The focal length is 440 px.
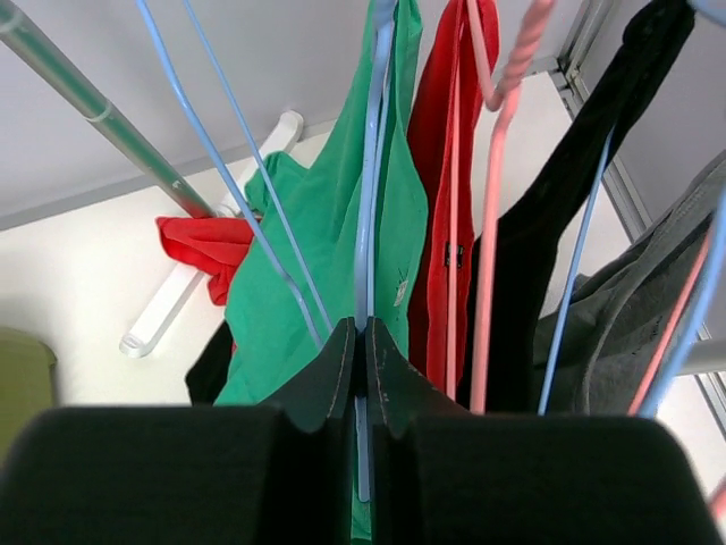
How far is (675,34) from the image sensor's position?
0.218m

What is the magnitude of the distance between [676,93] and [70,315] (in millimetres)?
773

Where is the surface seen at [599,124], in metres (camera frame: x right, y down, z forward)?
(0.137, -0.090, 0.256)

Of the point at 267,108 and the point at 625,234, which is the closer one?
the point at 625,234

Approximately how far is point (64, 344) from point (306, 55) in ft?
1.553

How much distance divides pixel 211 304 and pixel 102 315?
0.482 feet

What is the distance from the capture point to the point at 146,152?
1.288 ft

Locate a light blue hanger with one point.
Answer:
(374,170)

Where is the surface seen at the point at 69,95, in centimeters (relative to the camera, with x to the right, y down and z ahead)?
(-20.8, -12.9, 31.0)

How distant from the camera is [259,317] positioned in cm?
48.6

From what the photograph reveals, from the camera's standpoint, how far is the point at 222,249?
1.662 ft

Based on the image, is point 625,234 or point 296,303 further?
point 625,234

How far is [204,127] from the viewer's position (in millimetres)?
578

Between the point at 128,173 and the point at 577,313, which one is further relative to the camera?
the point at 128,173

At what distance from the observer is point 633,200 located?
0.579 m

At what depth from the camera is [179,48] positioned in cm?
46.7

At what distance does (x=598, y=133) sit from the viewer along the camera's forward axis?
256mm

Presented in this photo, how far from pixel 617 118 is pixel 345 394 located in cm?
24.6
